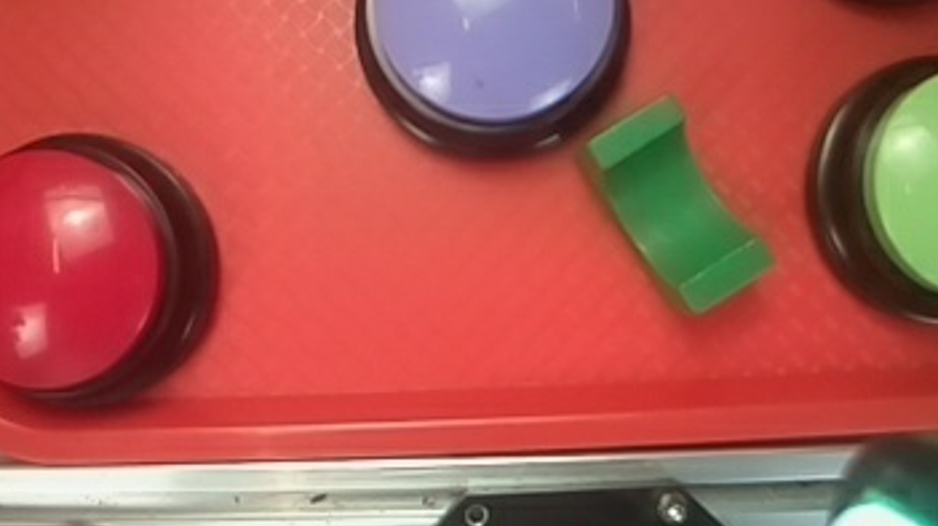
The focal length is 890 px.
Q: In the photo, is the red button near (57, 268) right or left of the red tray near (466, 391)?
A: Left
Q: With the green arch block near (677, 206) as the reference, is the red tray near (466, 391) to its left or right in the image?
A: Left
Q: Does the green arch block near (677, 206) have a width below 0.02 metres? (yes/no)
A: No
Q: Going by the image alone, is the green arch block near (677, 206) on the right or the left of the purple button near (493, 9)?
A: Right
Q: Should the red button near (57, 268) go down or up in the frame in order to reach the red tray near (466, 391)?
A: Down
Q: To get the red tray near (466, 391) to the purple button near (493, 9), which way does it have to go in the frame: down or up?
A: Up
